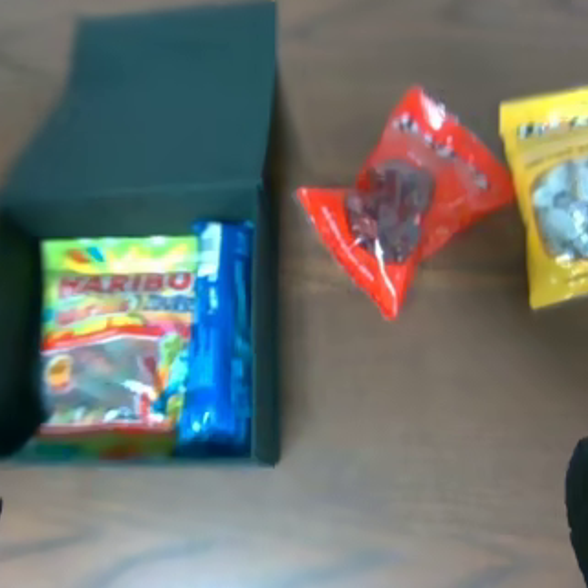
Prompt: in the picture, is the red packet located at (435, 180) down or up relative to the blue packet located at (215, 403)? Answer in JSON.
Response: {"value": "up"}

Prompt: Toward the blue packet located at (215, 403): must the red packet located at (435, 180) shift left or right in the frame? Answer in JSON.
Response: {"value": "left"}

